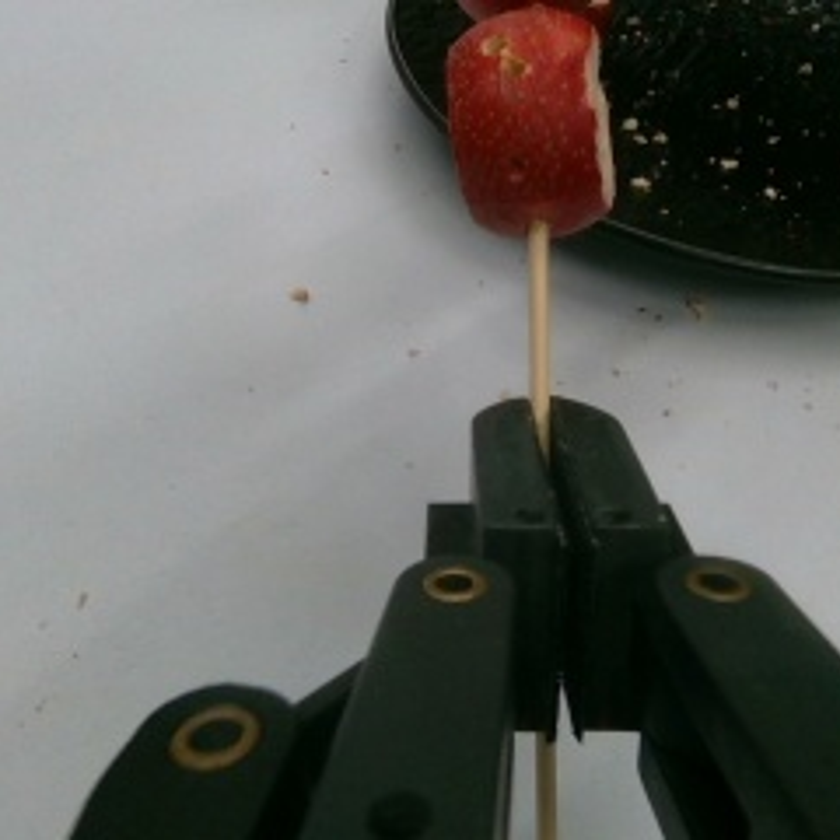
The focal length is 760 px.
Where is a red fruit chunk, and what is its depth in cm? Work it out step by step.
Pixel: (526, 106)
Edges: (449, 130), (606, 116)
Apparent size = sqrt((606 - 449)^2 + (130 - 116)^2) = 158 px
True size ≈ 2.0 cm
Depth = focal length * true size / apparent size = 760 * 2.0 / 158 = 9.6 cm
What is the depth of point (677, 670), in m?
0.066
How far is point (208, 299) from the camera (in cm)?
18.2
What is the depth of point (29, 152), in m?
0.210
